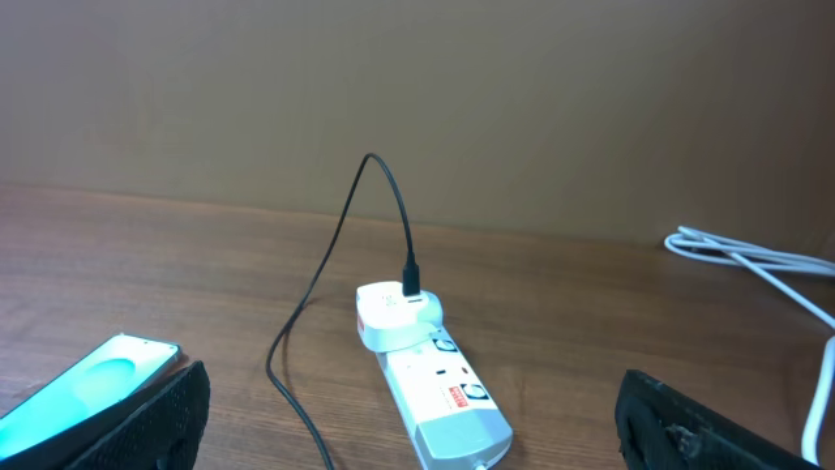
If a laser pointer held at the phone at pixel [125, 363] put its dot on the white plug at pixel [398, 320], in which direction across the image was it shining, left or right? -> right
Interpolating halfway from the phone at pixel [125, 363] toward the white plug at pixel [398, 320], is the new point to the left or right of where you started? -> right
